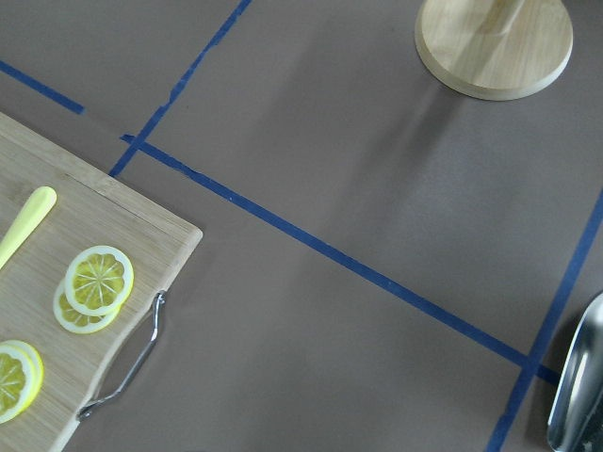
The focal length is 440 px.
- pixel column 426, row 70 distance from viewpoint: 43 cm
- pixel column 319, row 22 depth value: 45 cm
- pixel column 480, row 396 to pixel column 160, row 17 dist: 48 cm
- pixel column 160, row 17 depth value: 47 cm
